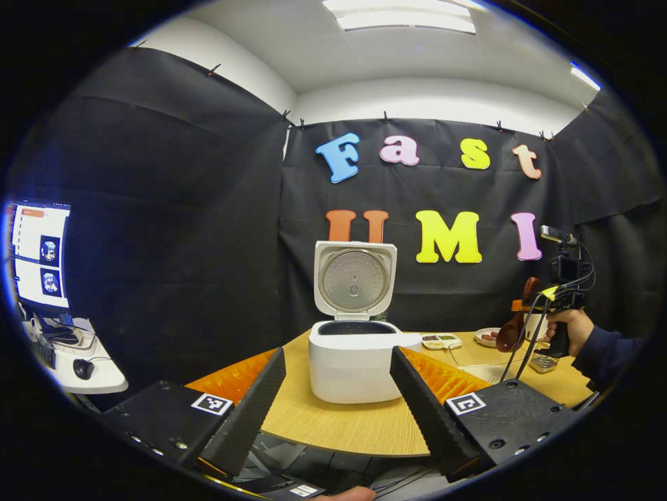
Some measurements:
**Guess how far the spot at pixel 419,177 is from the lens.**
1011 millimetres

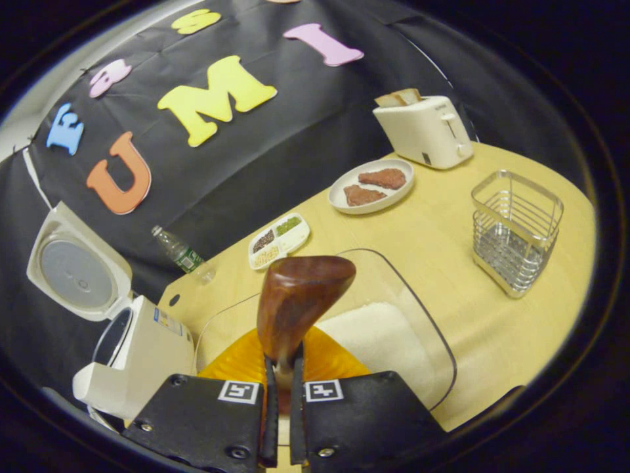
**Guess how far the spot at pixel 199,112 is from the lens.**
502 millimetres

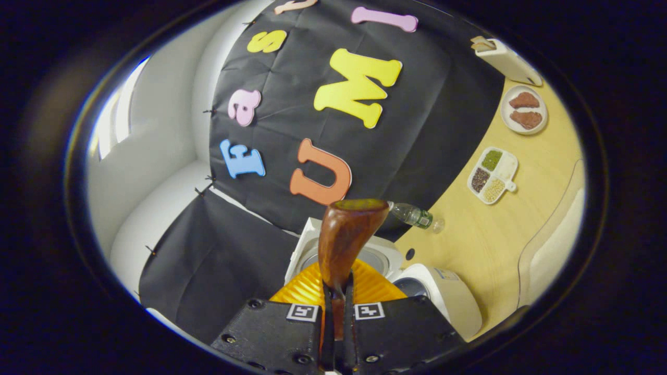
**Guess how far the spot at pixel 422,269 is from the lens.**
245 millimetres

